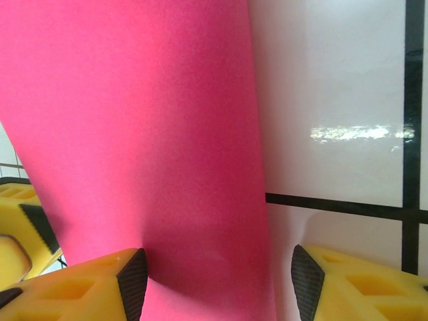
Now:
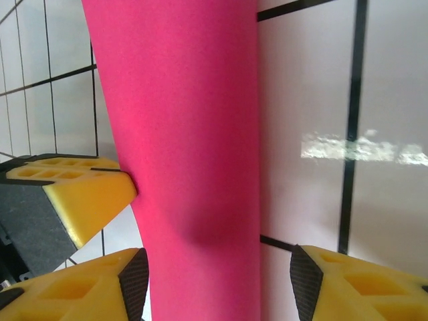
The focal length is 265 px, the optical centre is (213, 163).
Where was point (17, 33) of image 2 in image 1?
out of view
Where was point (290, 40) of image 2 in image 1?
out of view
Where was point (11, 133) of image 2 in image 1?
out of view
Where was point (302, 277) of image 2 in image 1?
on the gripper
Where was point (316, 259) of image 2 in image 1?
on the gripper
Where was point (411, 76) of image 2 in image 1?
out of view
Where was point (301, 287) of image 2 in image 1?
on the gripper
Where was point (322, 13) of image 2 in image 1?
out of view
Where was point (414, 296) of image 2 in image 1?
on the gripper
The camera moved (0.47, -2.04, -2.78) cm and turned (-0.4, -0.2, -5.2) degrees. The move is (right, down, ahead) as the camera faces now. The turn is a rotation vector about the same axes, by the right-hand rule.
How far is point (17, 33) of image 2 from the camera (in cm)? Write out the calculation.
In image 1: out of view, so can't triangulate
Depth by eye ≈ 34.0 cm
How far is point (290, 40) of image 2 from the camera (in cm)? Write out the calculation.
In image 1: out of view, so can't triangulate
Depth by eye ≈ 10.6 cm
